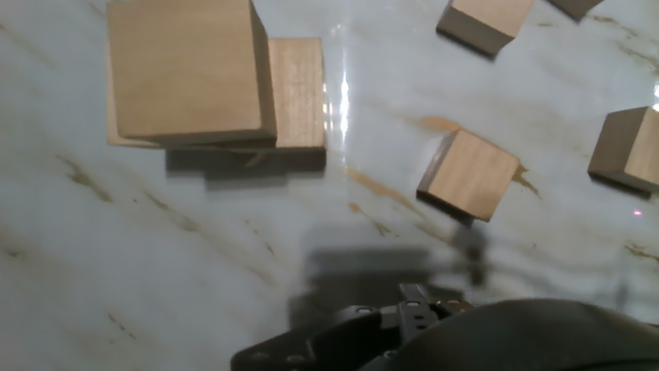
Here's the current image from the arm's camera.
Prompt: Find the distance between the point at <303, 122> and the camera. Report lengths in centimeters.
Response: It's about 25.6 cm away.

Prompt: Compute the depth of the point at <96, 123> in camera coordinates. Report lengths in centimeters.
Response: I'd estimate 37.0 cm.

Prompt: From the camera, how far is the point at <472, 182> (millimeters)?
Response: Approximately 325 mm.

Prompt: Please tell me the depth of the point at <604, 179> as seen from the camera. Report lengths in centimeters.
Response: The point at <604, 179> sits about 37.4 cm away.

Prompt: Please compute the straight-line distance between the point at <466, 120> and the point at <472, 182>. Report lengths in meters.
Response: That's roughly 0.070 m.

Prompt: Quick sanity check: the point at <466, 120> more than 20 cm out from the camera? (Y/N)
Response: Y.

